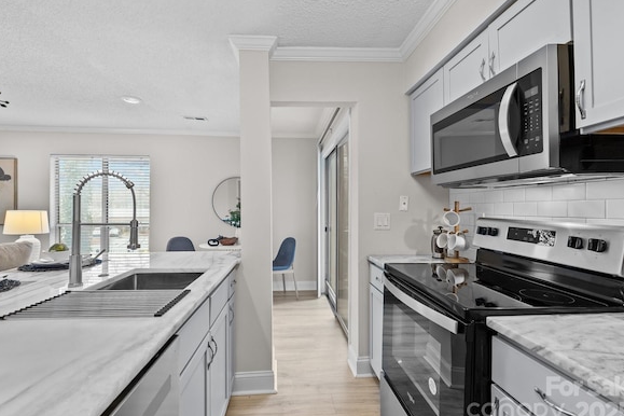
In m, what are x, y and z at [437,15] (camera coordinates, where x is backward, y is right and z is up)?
(-2.04, 0.71, 1.09)

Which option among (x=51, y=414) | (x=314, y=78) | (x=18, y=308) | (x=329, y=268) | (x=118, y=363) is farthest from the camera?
(x=329, y=268)

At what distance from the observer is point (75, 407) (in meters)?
0.58

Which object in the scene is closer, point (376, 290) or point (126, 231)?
point (376, 290)

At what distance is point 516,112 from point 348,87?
1486 mm

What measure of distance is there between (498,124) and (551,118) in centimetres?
24

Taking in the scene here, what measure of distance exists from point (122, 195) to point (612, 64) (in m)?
5.53

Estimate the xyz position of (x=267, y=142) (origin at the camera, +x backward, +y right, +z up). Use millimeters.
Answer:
(-2411, -295, 437)

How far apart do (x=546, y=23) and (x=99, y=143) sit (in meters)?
5.52

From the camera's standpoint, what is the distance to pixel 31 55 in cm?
269

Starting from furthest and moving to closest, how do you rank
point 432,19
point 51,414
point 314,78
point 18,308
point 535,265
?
point 314,78 → point 432,19 → point 535,265 → point 18,308 → point 51,414

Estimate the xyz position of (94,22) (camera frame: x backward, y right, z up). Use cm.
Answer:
(-218, -131, 112)

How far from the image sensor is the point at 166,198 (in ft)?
17.4

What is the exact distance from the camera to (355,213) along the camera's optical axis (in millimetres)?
2616

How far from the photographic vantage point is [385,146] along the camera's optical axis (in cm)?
258

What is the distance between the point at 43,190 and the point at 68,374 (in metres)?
5.49

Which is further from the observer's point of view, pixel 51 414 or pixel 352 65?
pixel 352 65

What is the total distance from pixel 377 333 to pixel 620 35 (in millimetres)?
1928

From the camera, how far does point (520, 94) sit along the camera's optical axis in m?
1.27

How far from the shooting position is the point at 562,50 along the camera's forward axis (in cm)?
115

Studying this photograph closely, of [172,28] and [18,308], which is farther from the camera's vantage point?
[172,28]

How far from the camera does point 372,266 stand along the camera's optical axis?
2.46 m

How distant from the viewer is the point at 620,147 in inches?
44.8
